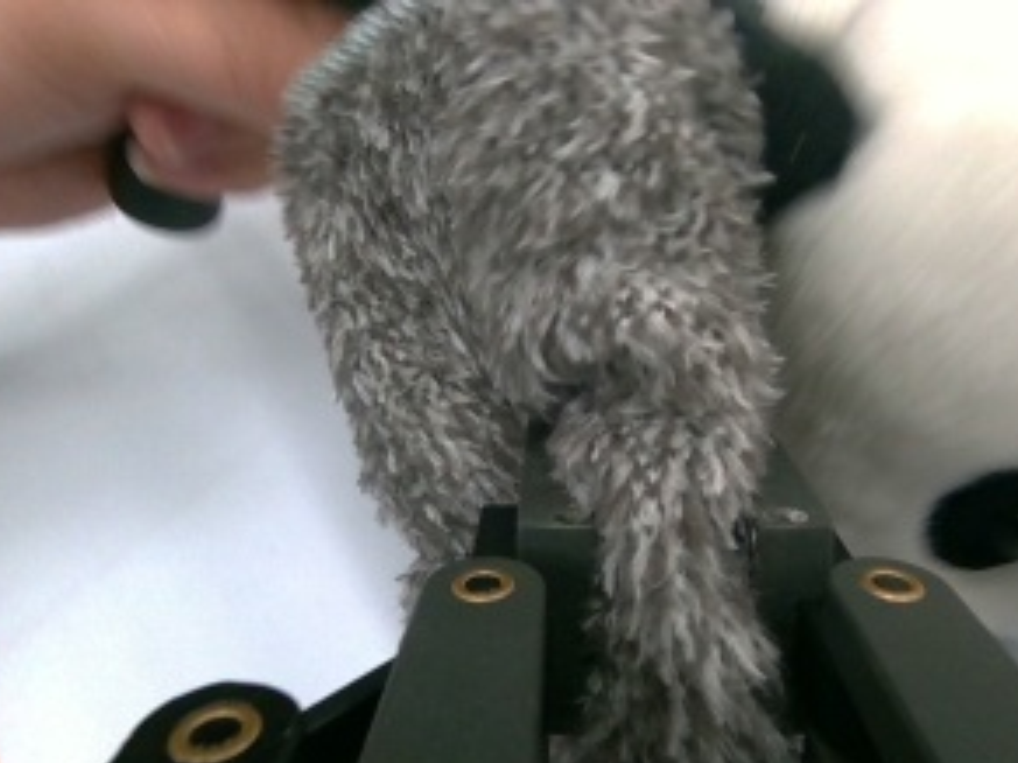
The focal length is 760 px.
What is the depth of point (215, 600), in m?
0.21
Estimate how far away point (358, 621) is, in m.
0.20
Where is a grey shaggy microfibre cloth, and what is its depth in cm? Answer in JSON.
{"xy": [540, 295], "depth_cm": 8.7}
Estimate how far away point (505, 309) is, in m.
0.09
